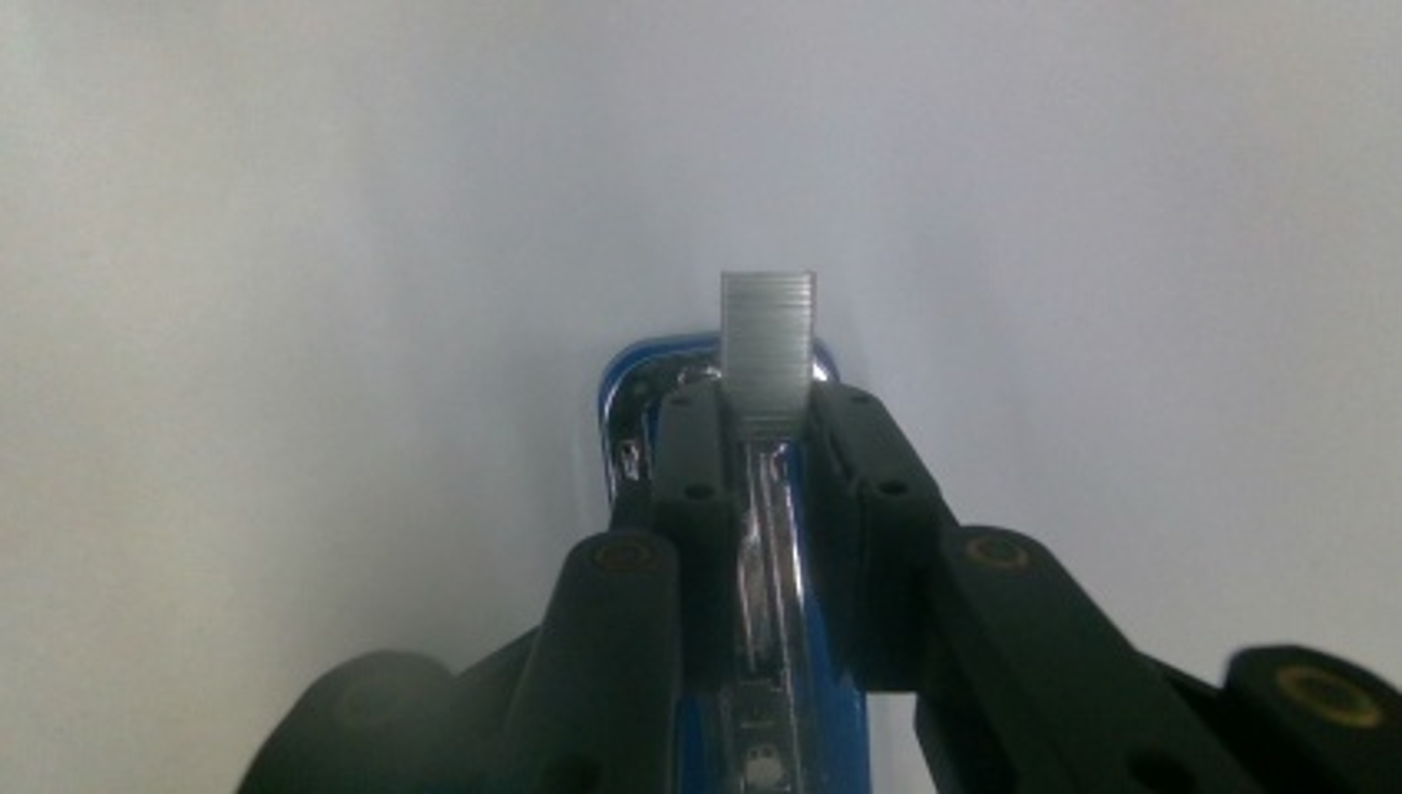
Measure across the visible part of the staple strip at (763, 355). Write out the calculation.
Real size: about 1.3 cm
Edges: (722, 355), (811, 355)
Size in the image = 811 - 722 = 89 px
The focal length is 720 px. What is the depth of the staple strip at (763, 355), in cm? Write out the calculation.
Depth = focal length * real size / size in the image = 720 * 1.3 / 89 = 10.5 cm
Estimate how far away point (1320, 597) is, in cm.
17.7
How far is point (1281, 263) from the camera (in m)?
0.174
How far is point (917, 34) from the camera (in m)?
0.173
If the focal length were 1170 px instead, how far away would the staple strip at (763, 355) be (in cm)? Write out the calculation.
Depth = focal length * real size / size in the image = 1170 * 1.3 / 89 = 17.1 cm
